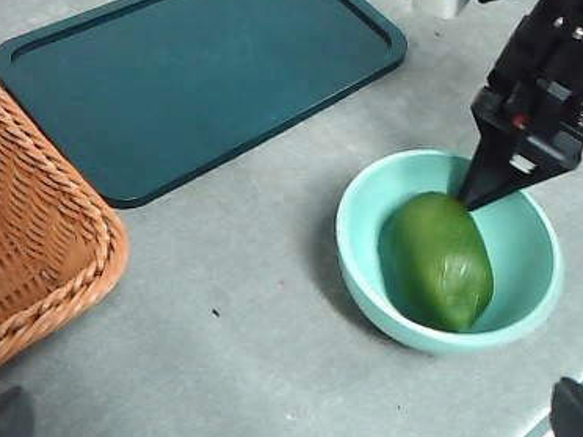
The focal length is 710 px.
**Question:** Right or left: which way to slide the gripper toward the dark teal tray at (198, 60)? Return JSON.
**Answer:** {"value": "left"}

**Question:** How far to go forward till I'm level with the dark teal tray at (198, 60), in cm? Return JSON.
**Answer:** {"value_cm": 41.0}

